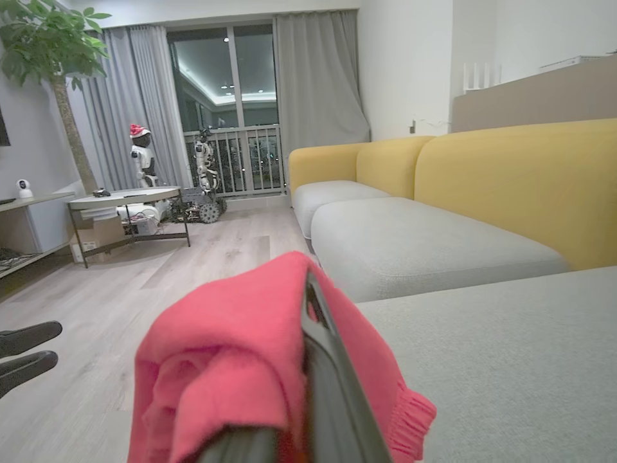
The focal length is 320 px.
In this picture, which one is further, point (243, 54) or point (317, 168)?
point (243, 54)

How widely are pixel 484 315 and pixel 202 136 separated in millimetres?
3318

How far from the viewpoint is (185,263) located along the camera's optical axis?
81.82 inches

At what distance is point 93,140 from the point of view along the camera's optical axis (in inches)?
122.47

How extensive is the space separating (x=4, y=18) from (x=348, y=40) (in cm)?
307.2

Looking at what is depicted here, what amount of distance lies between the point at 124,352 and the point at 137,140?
2707mm

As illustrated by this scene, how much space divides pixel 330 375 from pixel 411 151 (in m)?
1.99

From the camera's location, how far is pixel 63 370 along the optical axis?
1.07 meters

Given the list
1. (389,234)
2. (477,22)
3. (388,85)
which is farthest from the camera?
(388,85)

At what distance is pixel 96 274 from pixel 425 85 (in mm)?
2566

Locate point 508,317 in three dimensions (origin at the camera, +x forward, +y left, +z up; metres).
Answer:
(0.553, -0.335, -0.144)

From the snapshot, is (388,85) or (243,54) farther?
(243,54)

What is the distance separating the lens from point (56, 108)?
2680 millimetres

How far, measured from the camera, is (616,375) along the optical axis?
0.40 meters

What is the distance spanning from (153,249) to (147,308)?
1106mm

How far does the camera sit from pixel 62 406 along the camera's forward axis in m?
0.91

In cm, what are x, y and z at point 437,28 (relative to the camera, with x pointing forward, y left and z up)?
(208.8, -82.9, 130.5)

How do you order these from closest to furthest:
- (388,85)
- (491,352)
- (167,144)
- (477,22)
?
(491,352)
(477,22)
(388,85)
(167,144)

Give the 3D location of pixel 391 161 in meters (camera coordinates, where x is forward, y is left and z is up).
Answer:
(2.138, -0.539, 0.455)

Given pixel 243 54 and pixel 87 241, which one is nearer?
pixel 87 241

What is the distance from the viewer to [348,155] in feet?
9.72

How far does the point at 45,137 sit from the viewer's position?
2.52 meters

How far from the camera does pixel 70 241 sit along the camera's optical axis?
219.6cm
